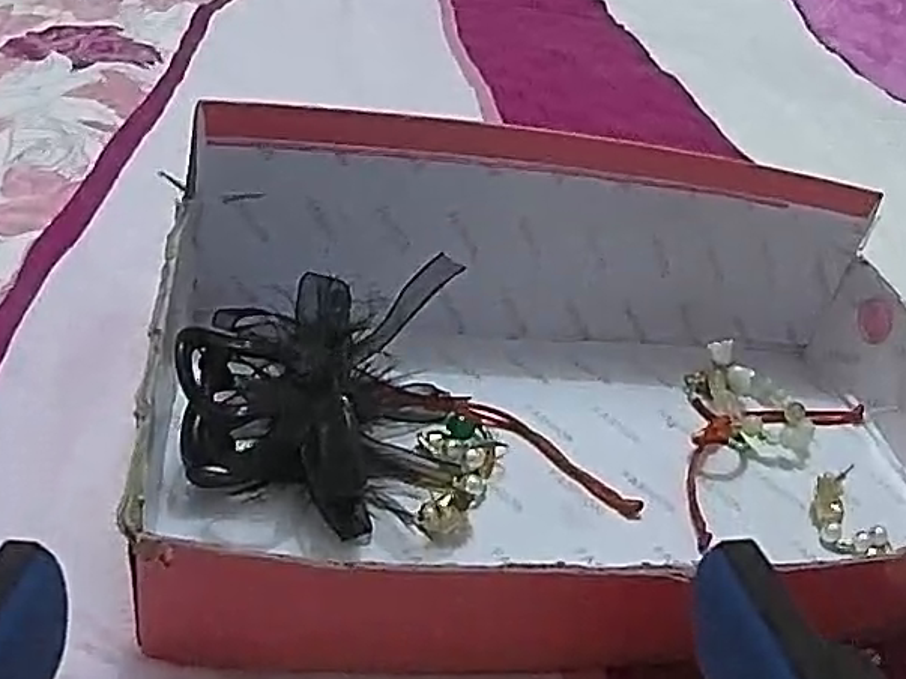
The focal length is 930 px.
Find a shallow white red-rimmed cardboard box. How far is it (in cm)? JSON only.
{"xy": [604, 260], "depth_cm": 34.1}
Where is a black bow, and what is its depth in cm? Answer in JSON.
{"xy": [287, 395], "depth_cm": 25.3}
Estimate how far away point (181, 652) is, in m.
0.209
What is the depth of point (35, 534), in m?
0.241
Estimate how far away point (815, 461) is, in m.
0.308
